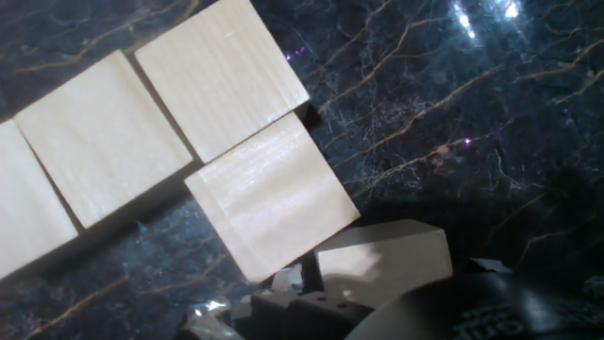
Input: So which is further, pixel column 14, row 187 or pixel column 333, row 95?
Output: pixel column 333, row 95
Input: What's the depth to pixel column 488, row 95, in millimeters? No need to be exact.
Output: 259 millimeters
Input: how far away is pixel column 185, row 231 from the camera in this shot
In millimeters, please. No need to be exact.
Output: 251 millimeters
